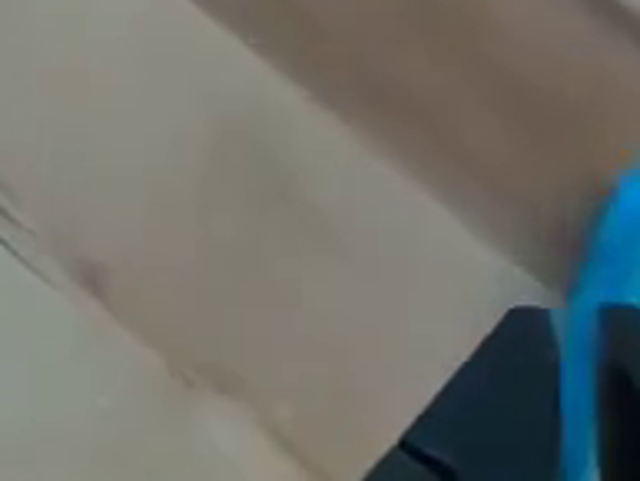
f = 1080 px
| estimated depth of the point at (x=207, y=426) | 19.8 cm. |
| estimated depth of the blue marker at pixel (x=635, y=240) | 17.2 cm. |
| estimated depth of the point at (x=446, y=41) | 17.4 cm. |
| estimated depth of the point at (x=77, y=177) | 18.7 cm. |
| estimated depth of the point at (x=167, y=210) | 18.8 cm. |
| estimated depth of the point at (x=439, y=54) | 17.5 cm. |
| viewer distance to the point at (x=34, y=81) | 18.4 cm. |
